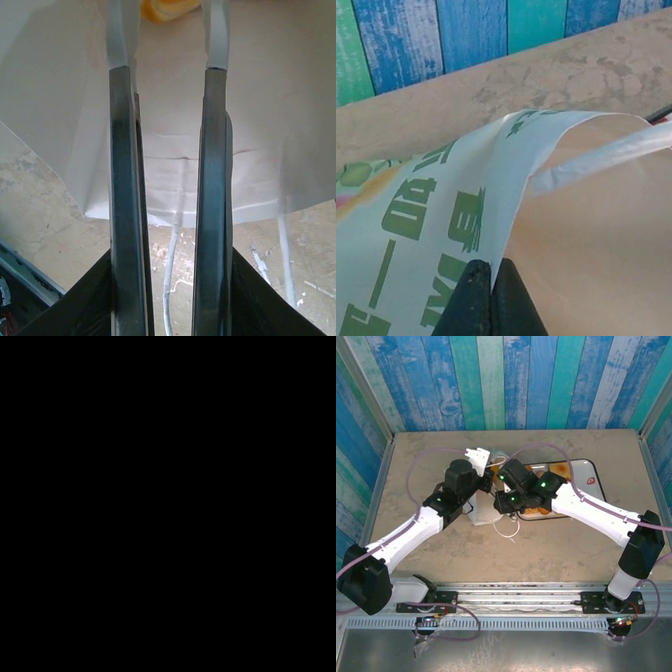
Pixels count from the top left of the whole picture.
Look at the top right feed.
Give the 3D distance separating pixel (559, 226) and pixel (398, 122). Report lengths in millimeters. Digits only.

379

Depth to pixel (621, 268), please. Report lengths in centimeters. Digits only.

14.9

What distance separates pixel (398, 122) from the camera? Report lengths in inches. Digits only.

19.3

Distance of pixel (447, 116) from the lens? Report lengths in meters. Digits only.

0.498

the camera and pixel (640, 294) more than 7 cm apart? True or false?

True.

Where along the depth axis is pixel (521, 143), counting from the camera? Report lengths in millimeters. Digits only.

117

